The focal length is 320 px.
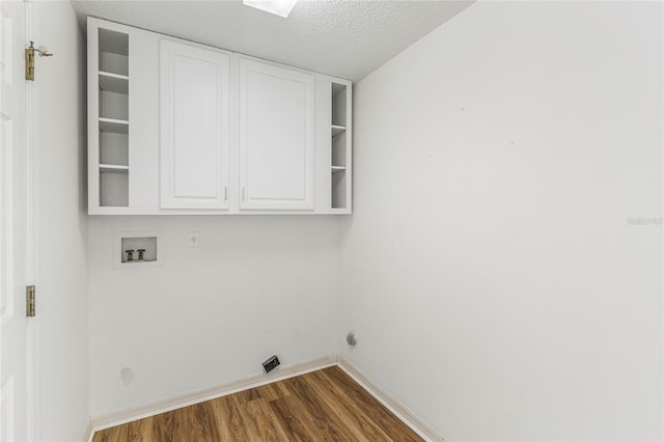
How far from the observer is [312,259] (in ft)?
8.69

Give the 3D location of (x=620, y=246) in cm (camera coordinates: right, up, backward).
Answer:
(99, -9, -108)

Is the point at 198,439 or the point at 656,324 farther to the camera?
the point at 198,439

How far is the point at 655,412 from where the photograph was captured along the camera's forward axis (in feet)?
3.32

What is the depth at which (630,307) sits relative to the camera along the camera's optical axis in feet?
3.49

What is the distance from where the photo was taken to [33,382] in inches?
43.6

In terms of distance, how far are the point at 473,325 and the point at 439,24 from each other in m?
1.64

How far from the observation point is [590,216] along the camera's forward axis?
1160mm

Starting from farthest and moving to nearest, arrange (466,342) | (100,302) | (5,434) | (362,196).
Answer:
1. (362,196)
2. (100,302)
3. (466,342)
4. (5,434)

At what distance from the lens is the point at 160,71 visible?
1.84m

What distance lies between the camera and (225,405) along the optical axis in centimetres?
217

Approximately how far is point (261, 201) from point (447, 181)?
1.19m

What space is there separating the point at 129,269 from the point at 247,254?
754 mm

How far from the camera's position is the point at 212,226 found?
2.25 metres

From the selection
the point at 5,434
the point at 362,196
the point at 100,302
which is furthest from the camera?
the point at 362,196

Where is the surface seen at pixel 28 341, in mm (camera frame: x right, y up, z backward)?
(-1038, -414, -1082)

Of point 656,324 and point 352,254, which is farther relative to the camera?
point 352,254

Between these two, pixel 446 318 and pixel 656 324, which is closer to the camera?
pixel 656 324

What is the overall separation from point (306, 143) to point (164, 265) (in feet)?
4.22

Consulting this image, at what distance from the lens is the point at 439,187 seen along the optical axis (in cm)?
180

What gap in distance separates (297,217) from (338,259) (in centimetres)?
54

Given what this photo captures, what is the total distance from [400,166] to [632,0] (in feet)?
4.01

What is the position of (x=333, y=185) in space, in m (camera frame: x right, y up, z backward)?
(0.01, 0.31, -2.74)
